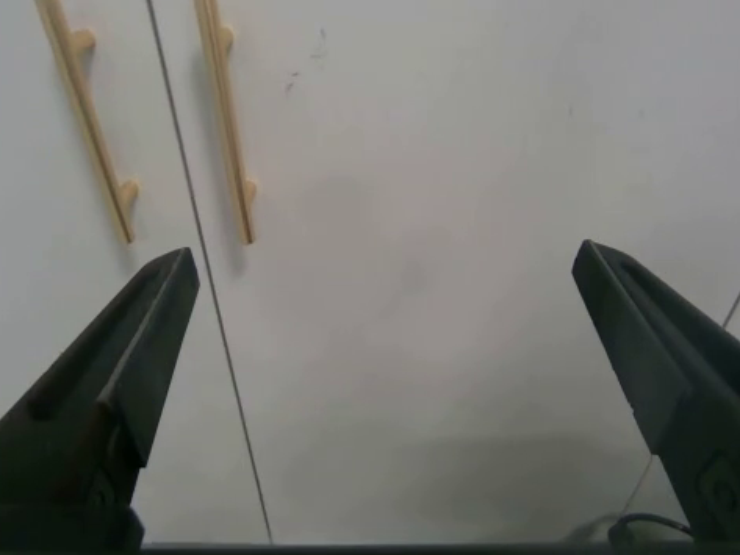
Query: camera to the spot at pixel <579, 130> distance pls
Result: around 299 millimetres
Query: What's the depth of the spot at pixel <376, 316> in this frame?
Result: around 385 millimetres
Query: I'm trying to tell which is farther from the camera, the spot at pixel <94, 55> or the spot at pixel <479, 413>.
Result: the spot at pixel <479, 413>
